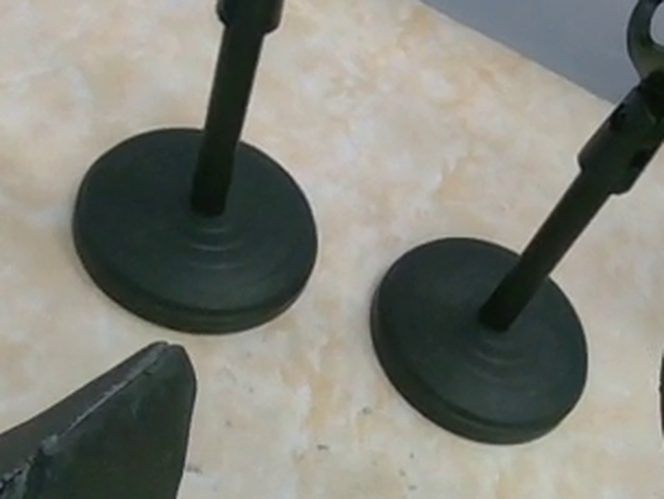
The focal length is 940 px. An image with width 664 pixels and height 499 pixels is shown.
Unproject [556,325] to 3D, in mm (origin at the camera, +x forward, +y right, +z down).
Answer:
(465, 113, 38)

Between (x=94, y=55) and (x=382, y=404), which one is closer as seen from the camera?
(x=382, y=404)

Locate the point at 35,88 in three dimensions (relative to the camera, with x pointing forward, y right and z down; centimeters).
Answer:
(48.3, -14.5, -8.0)

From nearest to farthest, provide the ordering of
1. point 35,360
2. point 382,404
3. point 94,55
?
point 35,360, point 382,404, point 94,55

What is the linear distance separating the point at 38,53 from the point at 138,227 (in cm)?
13.2

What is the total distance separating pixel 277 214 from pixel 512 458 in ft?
0.523

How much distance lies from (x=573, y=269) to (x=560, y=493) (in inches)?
5.56

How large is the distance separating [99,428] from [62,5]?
457mm

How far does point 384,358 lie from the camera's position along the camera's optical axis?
43.8cm

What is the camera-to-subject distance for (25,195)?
0.441 metres

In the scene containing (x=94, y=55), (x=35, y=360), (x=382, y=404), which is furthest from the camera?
(x=94, y=55)

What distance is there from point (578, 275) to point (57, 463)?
45.1 centimetres

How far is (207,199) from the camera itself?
430 millimetres

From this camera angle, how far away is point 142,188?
0.439 m

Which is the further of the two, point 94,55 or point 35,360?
point 94,55

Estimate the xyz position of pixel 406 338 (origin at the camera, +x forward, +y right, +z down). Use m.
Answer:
(0.437, 0.035, 0.041)

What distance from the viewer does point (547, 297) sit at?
1.559ft

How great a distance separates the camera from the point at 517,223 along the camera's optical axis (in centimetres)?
53.1

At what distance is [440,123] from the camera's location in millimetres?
563

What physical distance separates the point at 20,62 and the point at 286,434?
0.237 meters

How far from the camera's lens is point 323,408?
41.8cm

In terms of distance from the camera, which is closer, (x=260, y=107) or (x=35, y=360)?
(x=35, y=360)

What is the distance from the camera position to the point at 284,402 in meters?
0.414
